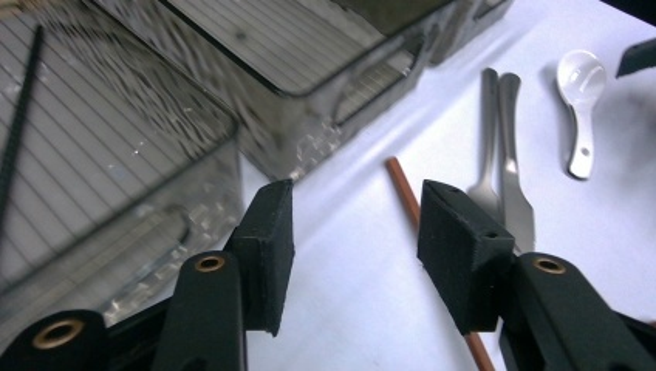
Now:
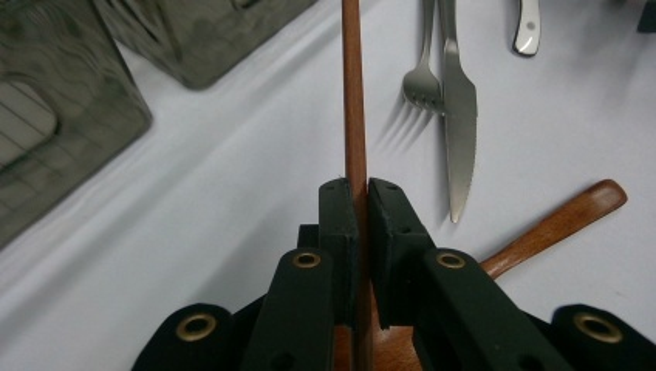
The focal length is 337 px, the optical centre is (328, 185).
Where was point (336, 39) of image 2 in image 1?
[407, 145]
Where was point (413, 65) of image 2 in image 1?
[475, 180]
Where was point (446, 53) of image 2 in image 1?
[506, 171]
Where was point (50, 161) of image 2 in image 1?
[168, 261]
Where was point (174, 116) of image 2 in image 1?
hidden
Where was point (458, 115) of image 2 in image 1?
[517, 238]
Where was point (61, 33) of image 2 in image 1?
[212, 172]
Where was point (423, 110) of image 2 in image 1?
hidden
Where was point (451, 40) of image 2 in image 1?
[511, 160]
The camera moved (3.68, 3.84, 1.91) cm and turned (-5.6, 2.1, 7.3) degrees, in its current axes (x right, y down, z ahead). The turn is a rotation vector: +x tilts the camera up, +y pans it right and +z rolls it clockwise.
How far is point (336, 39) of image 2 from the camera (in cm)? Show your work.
Match in image 1: (407, 145)
Lens distortion: small
Without the rotation = (407, 145) rotated by (5.6, -2.1, -7.3) degrees = (388, 103)
Parallax in y = 103 − 39 = 64 px
Pixels from centre = 103 − 185 = -82 px
Depth = (focal length × move down − pixels from centre × move ahead) ÷ parallax = (337 × 3.84 − (-82) × 1.91) ÷ 64 = (1294.08 − (-156.62)) ÷ 64 = 1450.7 ÷ 64 = 22.7 cm
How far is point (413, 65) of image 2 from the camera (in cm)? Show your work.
Match in image 1: (475, 180)
Lens distortion: small
Without the rotation = (475, 180) rotated by (5.6, -2.1, -7.3) degrees = (458, 130)
Parallax in y = 130 − 65 = 65 px
Pixels from centre = 130 − 185 = -55 px
Depth = (focal length × move down − pixels from centre × move ahead) ÷ parallax = (337 × 3.84 − (-55) × 1.91) ÷ 65 = (1294.08 − (-105.05)) ÷ 65 = 1399.13 ÷ 65 = 21.5 cm
